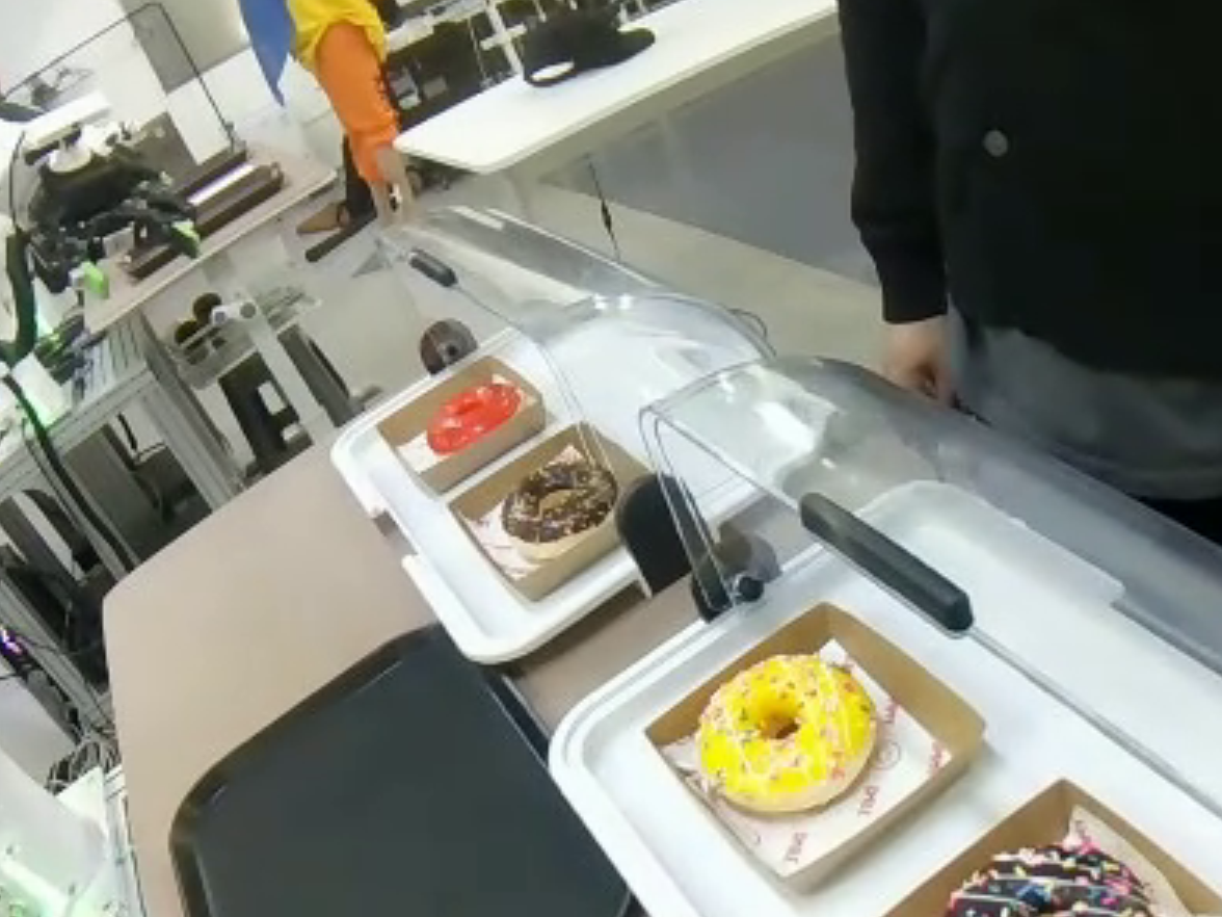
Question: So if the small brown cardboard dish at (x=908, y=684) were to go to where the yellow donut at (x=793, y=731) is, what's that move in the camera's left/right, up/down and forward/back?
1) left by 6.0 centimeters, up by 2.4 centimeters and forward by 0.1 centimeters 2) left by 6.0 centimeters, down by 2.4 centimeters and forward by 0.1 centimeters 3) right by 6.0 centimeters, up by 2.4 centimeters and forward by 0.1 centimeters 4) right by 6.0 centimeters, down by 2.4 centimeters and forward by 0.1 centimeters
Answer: 2)

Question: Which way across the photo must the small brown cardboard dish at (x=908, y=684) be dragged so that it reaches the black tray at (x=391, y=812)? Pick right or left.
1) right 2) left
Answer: 2)

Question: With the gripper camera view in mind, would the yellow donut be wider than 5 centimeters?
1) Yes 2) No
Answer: 1)

